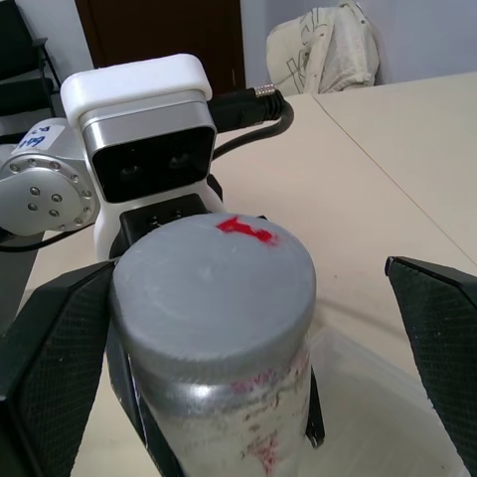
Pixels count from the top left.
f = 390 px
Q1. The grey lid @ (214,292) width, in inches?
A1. 1.8 in

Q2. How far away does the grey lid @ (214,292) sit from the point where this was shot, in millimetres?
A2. 84 mm

